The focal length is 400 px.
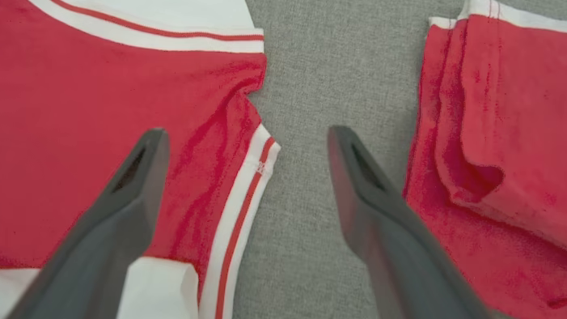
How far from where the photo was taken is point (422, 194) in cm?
18.7

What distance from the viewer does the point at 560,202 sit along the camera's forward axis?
0.591 ft

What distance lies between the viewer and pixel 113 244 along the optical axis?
73mm

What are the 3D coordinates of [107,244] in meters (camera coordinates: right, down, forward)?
(-0.032, 0.016, 0.072)

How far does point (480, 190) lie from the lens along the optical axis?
0.167 m

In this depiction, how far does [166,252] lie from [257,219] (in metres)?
0.047

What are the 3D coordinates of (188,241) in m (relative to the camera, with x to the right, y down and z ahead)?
(-0.045, 0.039, 0.194)

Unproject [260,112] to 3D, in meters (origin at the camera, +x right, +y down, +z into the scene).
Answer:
(-0.012, -0.025, 0.218)

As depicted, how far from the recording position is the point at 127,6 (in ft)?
0.710

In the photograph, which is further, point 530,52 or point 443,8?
point 443,8

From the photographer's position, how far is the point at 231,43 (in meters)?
0.219

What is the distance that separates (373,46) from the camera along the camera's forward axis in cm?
24.1

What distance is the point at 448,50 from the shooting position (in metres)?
0.235

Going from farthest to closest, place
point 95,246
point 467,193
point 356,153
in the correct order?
point 467,193
point 356,153
point 95,246

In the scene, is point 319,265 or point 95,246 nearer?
point 95,246

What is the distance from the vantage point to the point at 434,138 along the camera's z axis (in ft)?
0.654

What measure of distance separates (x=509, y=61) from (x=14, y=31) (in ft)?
0.898

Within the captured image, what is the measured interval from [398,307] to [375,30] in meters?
0.203

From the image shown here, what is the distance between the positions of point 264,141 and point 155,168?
0.122 m

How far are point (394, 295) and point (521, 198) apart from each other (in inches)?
4.11

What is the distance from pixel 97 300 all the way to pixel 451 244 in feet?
0.509

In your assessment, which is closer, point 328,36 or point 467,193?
point 467,193

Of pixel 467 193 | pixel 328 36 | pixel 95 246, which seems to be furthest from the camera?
pixel 328 36
